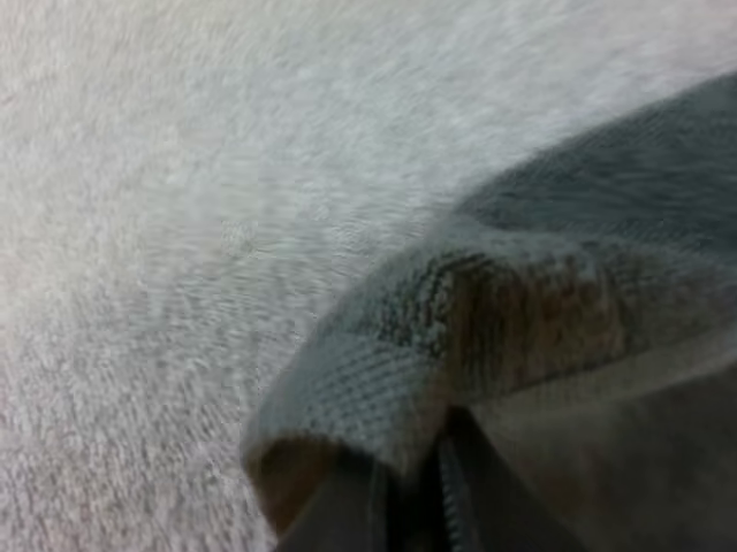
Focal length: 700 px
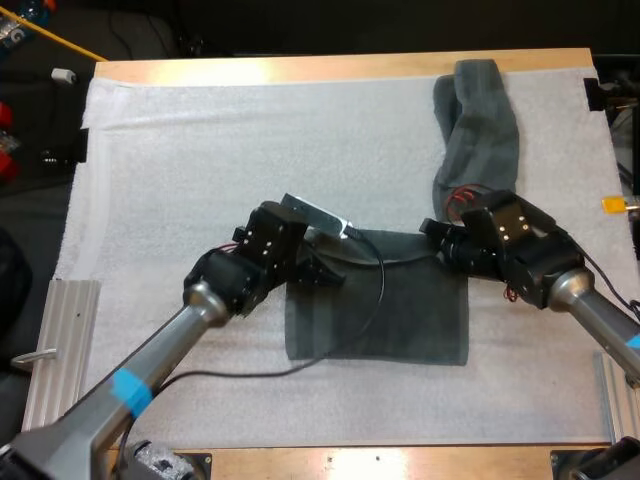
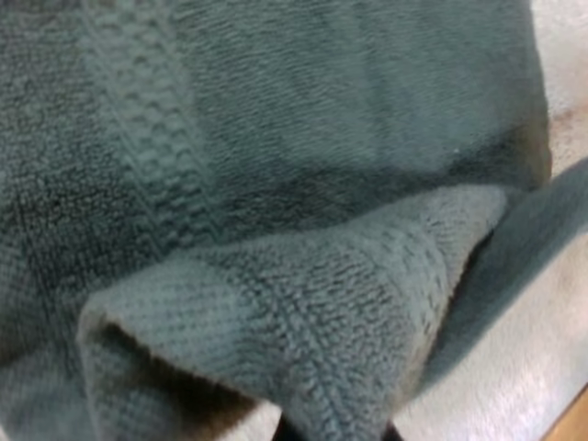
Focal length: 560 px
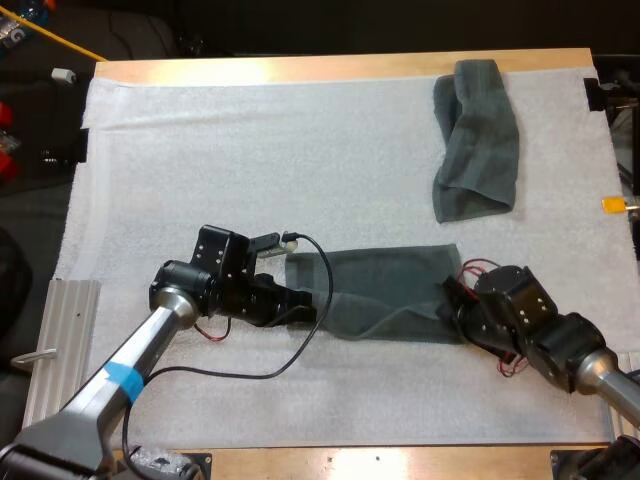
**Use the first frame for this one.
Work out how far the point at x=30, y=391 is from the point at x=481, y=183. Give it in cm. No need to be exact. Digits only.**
14

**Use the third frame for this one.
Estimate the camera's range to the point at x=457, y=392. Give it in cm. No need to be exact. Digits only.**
32

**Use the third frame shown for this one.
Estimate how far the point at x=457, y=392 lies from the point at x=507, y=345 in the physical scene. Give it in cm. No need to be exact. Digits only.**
6

